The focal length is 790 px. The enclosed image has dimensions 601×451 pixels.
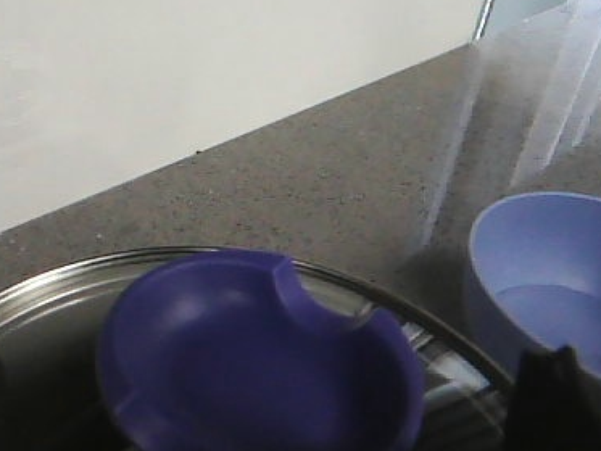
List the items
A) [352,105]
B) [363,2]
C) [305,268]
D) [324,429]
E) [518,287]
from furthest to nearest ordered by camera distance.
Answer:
[352,105] → [363,2] → [518,287] → [305,268] → [324,429]

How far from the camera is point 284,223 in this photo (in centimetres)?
49.9

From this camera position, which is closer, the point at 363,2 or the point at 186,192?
the point at 186,192

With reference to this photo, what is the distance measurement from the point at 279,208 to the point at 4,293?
307 millimetres

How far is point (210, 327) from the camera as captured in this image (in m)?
0.167

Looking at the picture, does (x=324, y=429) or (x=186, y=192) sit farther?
(x=186, y=192)

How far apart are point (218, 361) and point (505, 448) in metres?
0.060

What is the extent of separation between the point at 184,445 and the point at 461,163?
1.579ft

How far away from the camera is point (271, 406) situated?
15.6 centimetres

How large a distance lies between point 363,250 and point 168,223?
0.396 ft

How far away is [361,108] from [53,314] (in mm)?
447

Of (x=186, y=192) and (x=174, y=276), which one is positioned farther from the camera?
(x=186, y=192)

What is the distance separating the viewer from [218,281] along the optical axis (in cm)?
17.2

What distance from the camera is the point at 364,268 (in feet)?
1.575

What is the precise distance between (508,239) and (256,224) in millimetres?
149

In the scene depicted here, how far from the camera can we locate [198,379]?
157 millimetres

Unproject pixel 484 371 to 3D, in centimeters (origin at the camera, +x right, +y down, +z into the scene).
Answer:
(5.1, 4.0, 22.7)

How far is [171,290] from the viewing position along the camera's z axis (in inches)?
6.56

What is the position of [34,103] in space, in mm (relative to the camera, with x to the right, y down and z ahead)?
(-140, -64, 410)

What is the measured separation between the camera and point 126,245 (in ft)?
1.479

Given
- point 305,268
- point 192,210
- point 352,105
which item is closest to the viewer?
point 305,268

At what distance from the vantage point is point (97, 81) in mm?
434

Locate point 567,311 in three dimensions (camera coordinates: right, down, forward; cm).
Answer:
(14.6, 4.7, 45.0)
